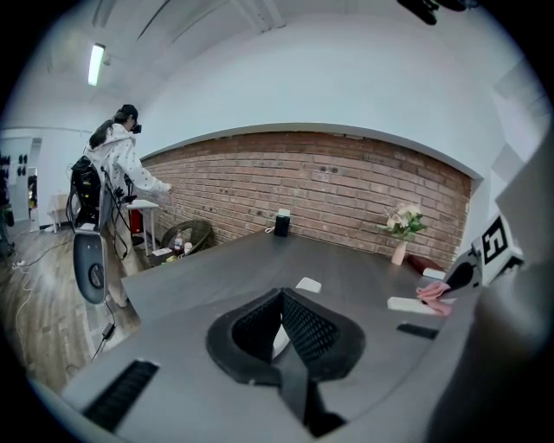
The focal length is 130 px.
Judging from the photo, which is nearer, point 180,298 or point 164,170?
point 180,298

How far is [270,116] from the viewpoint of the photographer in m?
0.675

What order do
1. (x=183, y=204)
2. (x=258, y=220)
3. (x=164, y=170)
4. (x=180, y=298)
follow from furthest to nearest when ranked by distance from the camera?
1. (x=164, y=170)
2. (x=183, y=204)
3. (x=258, y=220)
4. (x=180, y=298)

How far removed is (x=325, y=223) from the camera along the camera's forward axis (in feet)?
2.567

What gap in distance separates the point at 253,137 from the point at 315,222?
2.588 ft

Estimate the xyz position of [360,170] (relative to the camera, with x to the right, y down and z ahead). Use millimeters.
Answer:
(480, -306, 672)

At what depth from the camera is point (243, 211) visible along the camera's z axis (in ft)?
3.215

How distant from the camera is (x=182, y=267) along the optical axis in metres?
0.296

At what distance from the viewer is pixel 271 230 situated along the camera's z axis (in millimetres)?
809

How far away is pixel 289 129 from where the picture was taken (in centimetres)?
71.6

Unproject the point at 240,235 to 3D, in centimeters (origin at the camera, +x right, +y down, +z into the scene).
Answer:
(-31.7, 11.0, 101.5)

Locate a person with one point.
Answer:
(117,164)

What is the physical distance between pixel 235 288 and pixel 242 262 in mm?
128

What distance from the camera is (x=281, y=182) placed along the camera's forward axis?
852 millimetres

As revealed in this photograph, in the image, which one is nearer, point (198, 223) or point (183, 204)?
point (198, 223)

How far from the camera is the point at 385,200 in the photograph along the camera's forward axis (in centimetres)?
64.0

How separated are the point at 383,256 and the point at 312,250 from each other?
46.6 centimetres

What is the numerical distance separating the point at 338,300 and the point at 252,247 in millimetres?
379

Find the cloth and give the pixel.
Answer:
(433, 291)
